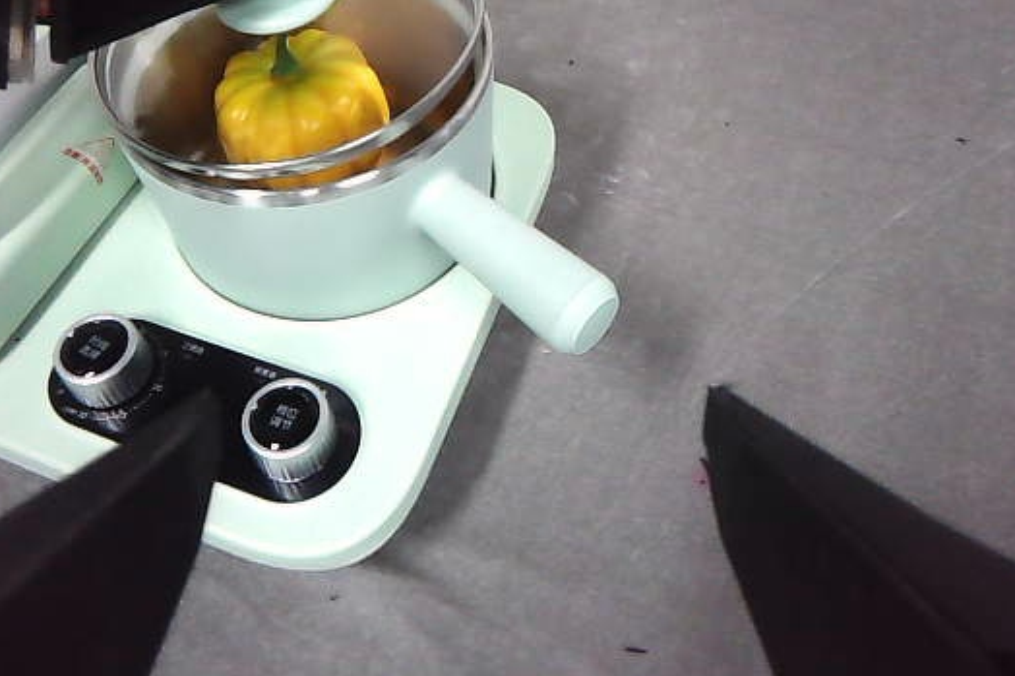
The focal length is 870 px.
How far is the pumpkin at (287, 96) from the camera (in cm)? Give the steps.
True span ≈ 7.3 cm
Opposite edges: (216, 118), (372, 71)
Span in the image = √((372 − 216)² + (118 − 71)²) = 163 px
Depth = focal length × true span ÷ span in the image = 870 × 7.3 ÷ 163 = 39.0 cm
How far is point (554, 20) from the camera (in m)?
0.580
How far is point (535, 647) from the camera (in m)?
0.341
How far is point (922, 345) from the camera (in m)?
0.414
